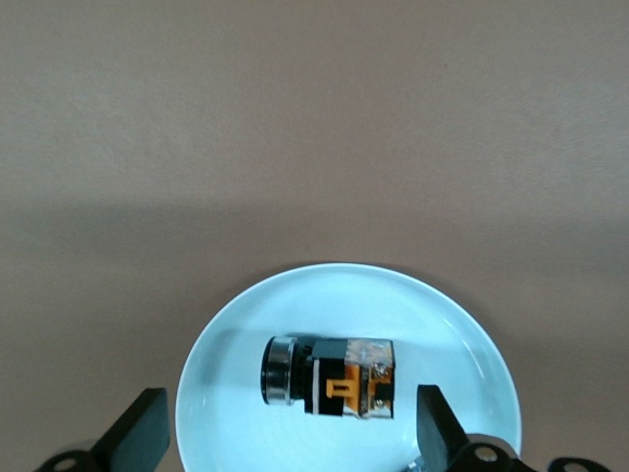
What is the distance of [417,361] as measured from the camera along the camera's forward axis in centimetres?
23.3

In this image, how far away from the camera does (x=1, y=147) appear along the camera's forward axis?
0.247m

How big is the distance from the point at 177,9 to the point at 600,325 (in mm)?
286

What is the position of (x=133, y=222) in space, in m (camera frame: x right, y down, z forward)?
(-0.105, -0.008, 0.244)

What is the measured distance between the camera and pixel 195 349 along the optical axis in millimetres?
229

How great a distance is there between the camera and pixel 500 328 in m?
0.229

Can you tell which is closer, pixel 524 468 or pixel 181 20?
pixel 524 468

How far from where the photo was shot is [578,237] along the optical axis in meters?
0.219

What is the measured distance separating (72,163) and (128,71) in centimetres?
6.3

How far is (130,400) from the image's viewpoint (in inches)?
10.10

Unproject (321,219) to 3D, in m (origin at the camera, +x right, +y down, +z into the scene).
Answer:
(0.004, -0.009, 0.232)

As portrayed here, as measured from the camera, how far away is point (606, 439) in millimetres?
230

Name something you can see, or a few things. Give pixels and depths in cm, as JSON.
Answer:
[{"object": "light blue plate", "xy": [215, 388], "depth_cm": 24.5}, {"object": "orange switch", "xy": [329, 374], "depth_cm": 20.4}]

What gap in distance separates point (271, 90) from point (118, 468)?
183mm

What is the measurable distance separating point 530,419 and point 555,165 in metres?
0.141

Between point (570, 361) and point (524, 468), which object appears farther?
point (570, 361)

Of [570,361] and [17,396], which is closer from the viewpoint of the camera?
[570,361]

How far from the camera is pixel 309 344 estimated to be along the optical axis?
23.0cm
